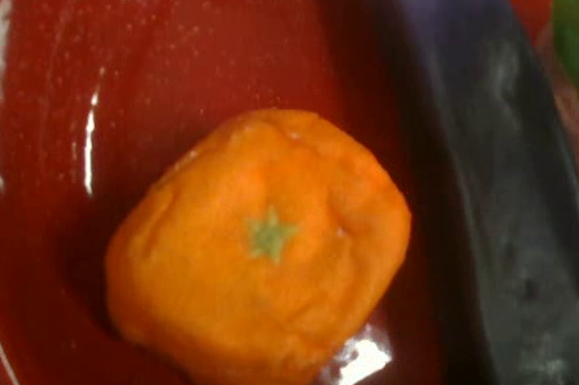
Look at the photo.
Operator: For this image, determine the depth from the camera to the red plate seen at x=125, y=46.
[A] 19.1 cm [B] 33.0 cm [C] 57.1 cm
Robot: A
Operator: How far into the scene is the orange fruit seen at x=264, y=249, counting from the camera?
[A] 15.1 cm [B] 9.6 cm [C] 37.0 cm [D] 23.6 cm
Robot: A
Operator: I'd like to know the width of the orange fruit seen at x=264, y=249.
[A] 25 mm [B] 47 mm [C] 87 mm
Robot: B
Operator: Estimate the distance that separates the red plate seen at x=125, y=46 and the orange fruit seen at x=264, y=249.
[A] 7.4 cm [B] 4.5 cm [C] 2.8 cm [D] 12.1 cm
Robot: A
